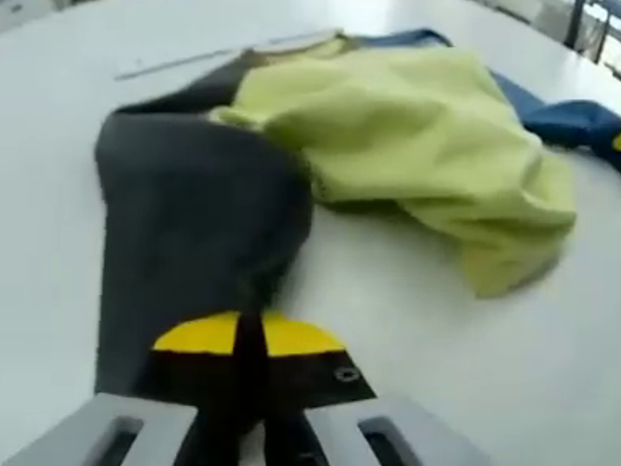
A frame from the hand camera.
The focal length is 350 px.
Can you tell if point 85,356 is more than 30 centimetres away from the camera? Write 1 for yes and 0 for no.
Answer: 0
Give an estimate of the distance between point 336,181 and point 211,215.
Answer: About 6.9 centimetres apart.
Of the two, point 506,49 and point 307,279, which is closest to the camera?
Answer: Point 307,279 is nearer the lens.
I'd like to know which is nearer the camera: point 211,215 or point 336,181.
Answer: Going with point 211,215.
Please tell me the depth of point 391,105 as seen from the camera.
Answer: It's 16.1 centimetres away.
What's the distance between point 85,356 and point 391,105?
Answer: Roughly 18.8 centimetres.
